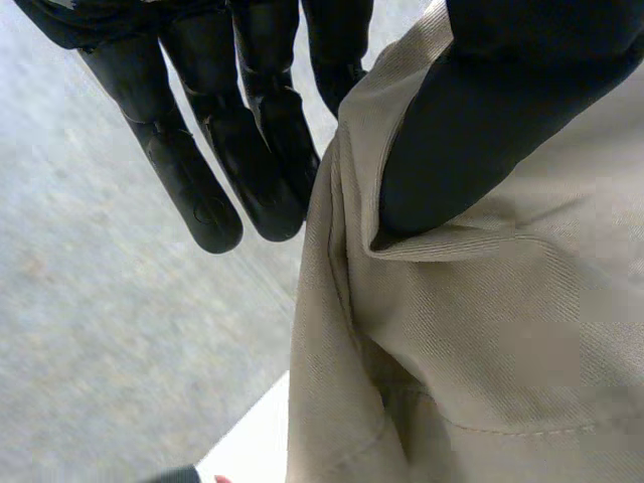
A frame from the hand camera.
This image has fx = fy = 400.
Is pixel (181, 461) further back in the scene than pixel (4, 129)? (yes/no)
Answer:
Yes
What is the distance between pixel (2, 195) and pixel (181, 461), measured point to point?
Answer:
48.9 centimetres
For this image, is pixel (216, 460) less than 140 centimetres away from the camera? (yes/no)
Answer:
Yes
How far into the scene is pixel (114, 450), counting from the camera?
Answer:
60.7 centimetres
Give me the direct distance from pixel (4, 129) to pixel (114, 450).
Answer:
50.3 centimetres
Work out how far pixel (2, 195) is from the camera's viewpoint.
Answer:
55.4 centimetres
